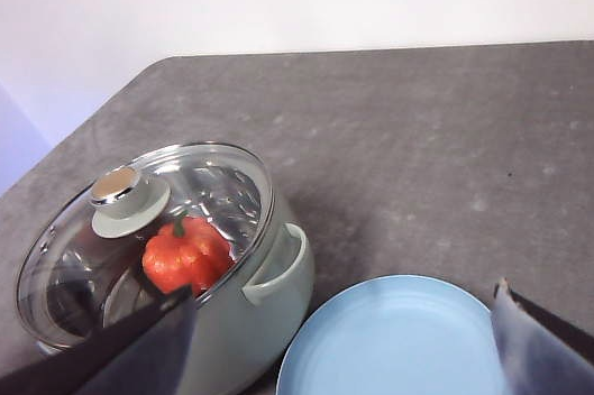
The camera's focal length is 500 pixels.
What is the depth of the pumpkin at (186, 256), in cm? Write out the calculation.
Real size ≈ 7.3 cm
Edges: (156, 284), (216, 230)
Size in the image = √((216 - 156)² + (284 - 230)²) = 81 px
Depth = focal length × real size / size in the image = 500 × 7.3 / 81 = 45.1 cm
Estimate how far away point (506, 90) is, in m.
0.68
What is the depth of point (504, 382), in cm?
40.1
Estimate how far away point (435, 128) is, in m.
0.66
